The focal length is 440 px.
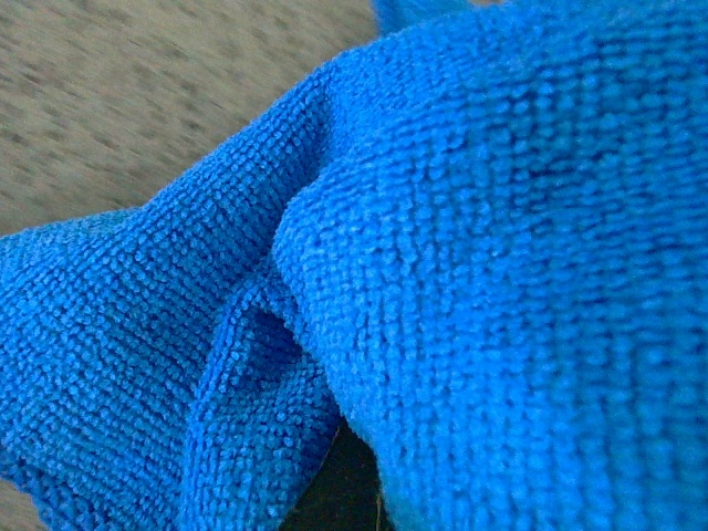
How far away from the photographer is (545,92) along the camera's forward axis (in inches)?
2.10

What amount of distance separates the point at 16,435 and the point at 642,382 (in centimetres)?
9.4

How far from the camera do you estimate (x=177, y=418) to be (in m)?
0.077

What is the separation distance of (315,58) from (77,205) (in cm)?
6.8

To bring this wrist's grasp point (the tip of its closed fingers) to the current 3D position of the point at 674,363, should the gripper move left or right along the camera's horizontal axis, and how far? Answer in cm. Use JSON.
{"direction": "right", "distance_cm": 2.8}

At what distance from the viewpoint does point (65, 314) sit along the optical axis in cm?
7.5

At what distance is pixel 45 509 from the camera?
0.075 m

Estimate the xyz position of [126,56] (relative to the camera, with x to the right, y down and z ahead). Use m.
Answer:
(-0.057, -0.053, 0.108)

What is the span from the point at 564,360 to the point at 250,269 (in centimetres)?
5.6

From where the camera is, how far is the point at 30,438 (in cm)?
7.4

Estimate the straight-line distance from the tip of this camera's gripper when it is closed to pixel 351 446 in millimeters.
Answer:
39

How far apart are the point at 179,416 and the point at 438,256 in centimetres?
5.5

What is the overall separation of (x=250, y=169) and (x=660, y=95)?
66 mm

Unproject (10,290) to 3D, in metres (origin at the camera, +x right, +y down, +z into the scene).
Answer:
(-0.063, 0.004, 0.080)

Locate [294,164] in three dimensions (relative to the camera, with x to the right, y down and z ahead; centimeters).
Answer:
(-1.2, -2.1, 8.8)

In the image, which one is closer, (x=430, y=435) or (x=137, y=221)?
(x=430, y=435)

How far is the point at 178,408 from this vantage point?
7.8 cm

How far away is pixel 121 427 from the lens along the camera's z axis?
76 mm

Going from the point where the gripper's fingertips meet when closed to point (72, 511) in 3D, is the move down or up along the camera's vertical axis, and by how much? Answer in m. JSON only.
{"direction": "down", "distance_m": 0.020}

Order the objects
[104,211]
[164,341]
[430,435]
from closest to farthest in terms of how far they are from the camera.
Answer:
[430,435] < [164,341] < [104,211]

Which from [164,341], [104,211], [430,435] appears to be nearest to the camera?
[430,435]

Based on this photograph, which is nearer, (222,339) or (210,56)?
(222,339)

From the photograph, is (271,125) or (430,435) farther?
(271,125)

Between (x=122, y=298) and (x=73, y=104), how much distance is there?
0.062 m

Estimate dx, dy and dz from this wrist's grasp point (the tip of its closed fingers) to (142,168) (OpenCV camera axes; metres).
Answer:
(-0.059, -0.047, 0.006)

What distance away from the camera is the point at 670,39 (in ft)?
0.183

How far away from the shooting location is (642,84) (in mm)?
55
